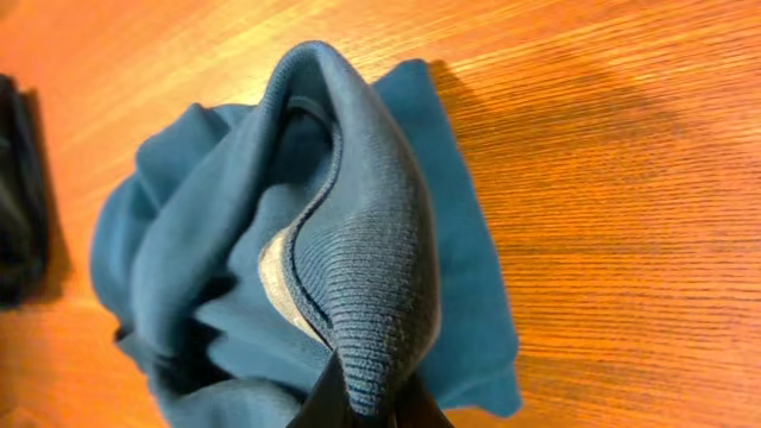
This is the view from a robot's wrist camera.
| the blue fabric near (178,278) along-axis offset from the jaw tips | 6.9 centimetres. |
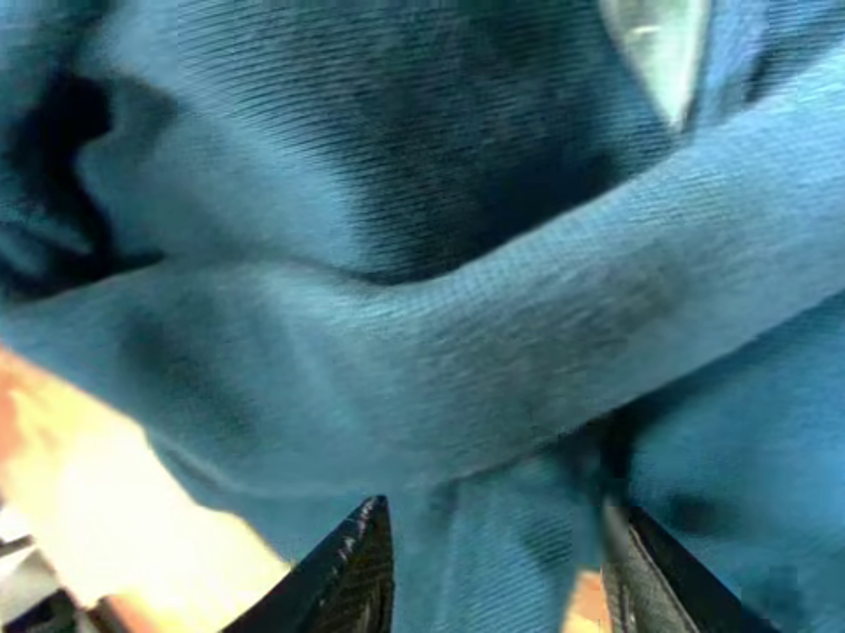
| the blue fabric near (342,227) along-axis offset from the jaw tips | 1.2 centimetres. |
